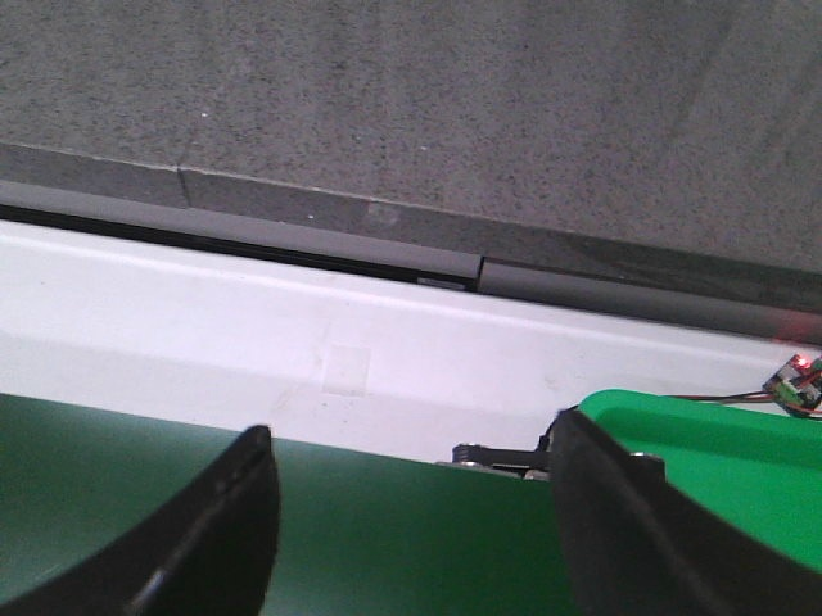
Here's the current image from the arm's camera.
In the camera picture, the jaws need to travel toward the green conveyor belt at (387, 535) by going down.
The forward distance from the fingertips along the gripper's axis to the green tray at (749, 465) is twenty-seven centimetres.
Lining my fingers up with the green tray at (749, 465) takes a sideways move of twenty-three centimetres right.
